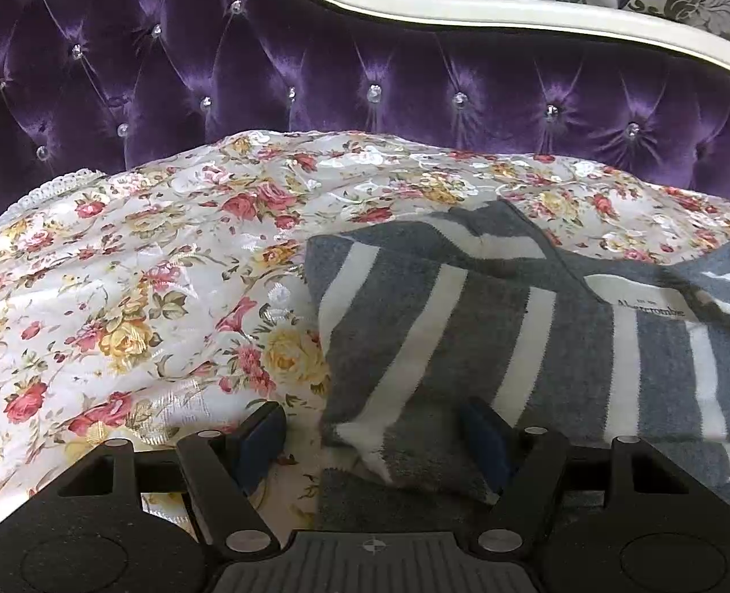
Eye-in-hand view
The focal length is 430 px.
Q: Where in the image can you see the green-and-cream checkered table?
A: The camera can't see the green-and-cream checkered table from here.
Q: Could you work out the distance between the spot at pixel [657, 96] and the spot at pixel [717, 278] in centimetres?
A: 24.0cm
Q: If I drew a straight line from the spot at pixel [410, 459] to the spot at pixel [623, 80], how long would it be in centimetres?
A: 42.6cm
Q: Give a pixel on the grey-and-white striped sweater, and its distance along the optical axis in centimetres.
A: [538, 338], 16.0cm
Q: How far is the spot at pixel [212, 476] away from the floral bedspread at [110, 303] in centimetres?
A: 15.0cm
